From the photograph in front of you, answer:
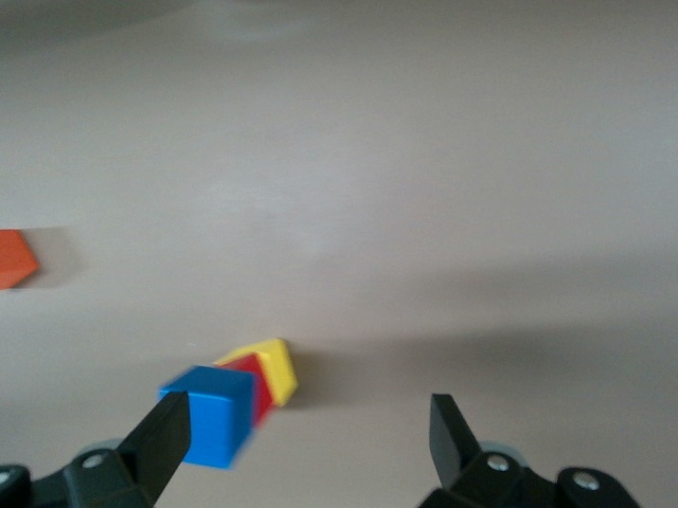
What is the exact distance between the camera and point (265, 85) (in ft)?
1.260

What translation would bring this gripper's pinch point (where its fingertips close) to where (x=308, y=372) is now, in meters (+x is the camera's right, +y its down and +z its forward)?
(-0.021, 0.054, 0.235)

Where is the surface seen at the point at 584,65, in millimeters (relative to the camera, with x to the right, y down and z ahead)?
(203, -160, 340)

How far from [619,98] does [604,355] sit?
218 millimetres

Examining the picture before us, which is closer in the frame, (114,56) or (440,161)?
(440,161)

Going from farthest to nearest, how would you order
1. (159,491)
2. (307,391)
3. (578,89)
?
(307,391), (578,89), (159,491)

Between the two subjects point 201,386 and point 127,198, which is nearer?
point 201,386

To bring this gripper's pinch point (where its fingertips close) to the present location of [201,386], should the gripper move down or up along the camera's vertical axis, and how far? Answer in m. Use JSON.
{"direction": "down", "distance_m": 0.026}

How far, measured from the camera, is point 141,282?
420 millimetres

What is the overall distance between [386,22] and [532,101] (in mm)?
145

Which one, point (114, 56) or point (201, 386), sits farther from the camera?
point (114, 56)

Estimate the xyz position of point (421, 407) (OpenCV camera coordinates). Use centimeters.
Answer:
(7.5, 14.3, 38.4)

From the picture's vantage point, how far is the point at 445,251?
1.214 ft

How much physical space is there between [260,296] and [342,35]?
0.838 feet

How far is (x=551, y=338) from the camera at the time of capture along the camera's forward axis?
0.361 m

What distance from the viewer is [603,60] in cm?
33.7

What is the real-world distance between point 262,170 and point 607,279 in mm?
324

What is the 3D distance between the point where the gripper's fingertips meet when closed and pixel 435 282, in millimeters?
234

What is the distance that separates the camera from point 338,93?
1.226 ft

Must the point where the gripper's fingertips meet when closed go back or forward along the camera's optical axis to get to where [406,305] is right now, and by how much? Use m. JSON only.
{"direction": "forward", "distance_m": 0.216}

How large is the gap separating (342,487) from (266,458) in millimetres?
81

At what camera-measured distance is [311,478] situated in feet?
1.335

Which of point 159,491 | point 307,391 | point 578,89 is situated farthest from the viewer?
point 307,391

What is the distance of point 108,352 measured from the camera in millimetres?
433

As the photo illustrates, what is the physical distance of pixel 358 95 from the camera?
37.1cm

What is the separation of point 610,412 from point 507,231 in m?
0.184

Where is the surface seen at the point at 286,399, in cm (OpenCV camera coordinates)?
(-5.5, 14.2, 40.5)
